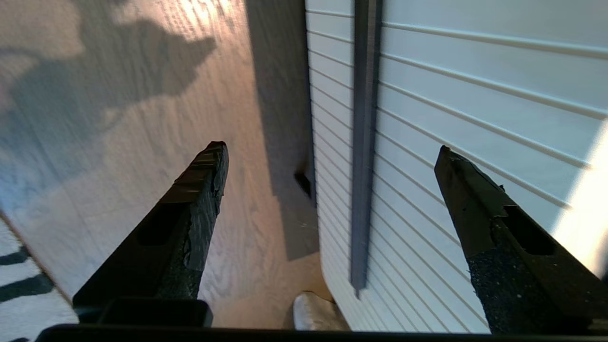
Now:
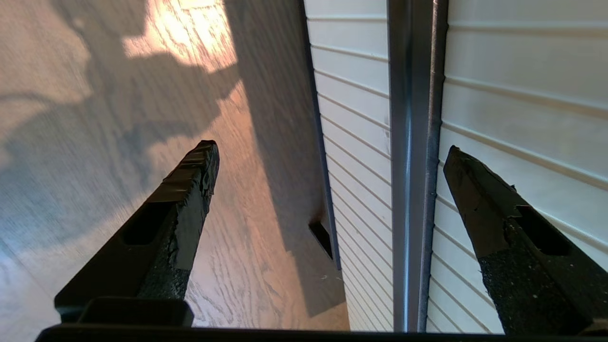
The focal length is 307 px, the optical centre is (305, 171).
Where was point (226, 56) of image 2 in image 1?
[238, 17]
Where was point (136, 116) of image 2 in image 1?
[161, 58]
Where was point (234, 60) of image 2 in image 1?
[245, 21]
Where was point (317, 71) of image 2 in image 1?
[310, 31]
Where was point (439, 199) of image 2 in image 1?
[380, 111]
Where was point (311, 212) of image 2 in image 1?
[296, 163]
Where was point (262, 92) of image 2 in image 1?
[265, 52]
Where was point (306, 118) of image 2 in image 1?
[299, 79]
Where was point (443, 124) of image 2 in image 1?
[383, 56]
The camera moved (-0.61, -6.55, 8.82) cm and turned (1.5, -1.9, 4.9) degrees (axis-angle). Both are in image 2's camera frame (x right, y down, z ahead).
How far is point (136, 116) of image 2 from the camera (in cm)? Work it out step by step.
Same point in image 1: (161, 58)
Lens distortion: small
Corrected for the turn = (161, 58) rotated by (-1.5, 1.9, -4.9) degrees = (166, 81)
Disparity in y = 81 − 116 = -35 px
Pixels from centre = 81 − 171 = -90 px
Depth = (focal length × move down − pixels from centre × move ahead) ÷ disparity = (307 × (-6.55) − (-90) × 8.82) ÷ (-35) = (-2010.85 − (-793.8)) ÷ (-35) = -1217.05 ÷ (-35) = 34.8 cm
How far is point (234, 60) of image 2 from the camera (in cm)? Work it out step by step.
Same point in image 1: (245, 21)
Lens distortion: small
Corrected for the turn = (245, 21) rotated by (-1.5, 1.9, -4.9) degrees = (244, 37)
Disparity in y = 37 − 60 = -23 px
Pixels from centre = 37 − 171 = -134 px
Depth = (focal length × move down − pixels from centre × move ahead) ÷ disparity = (307 × (-6.55) − (-134) × 8.82) ÷ (-23) = (-2010.85 − (-1181.88)) ÷ (-23) = -828.97 ÷ (-23) = 36.0 cm
